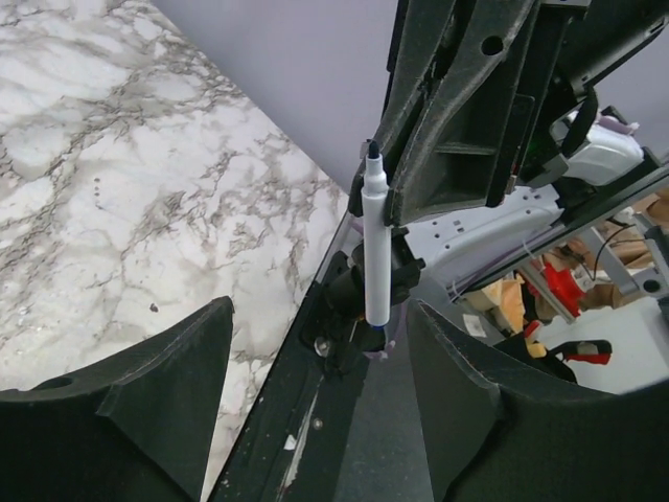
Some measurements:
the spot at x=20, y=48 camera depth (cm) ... 45.6
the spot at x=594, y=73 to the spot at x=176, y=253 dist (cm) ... 41.1
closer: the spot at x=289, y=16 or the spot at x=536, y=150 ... spot at x=536, y=150
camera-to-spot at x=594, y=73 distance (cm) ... 23.1
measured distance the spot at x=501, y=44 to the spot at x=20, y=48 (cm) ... 54.0
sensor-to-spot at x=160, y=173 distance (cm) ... 50.1
